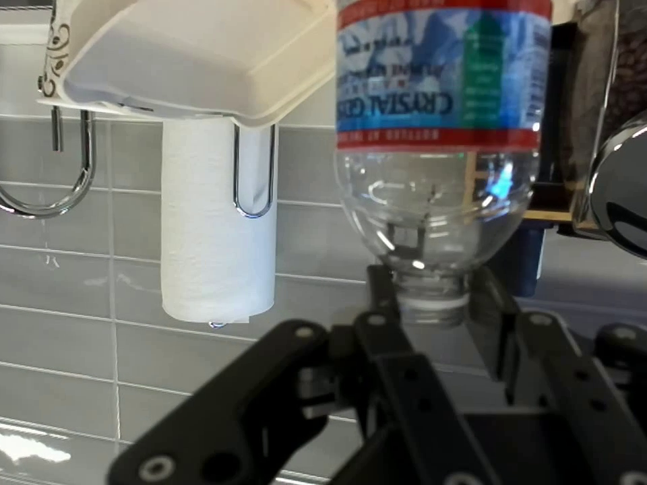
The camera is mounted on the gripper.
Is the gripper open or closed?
The jaws are partly open, with the bottle's neck between them.

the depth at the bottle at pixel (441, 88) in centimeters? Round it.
13

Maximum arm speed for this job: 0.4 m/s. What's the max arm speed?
0.4 m/s

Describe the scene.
A black gripper is at the neck of a clear plastic bottle with a blue and red label, which appears upside down in the view. Behind it are a roll of white paper towels, a white container with a dark scroll pattern, and a curved metal hook or stand against grey tiles. Part of a clear container of small brown pieces shows at the right edge.

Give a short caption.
Robot gripper at an upside-down water bottle

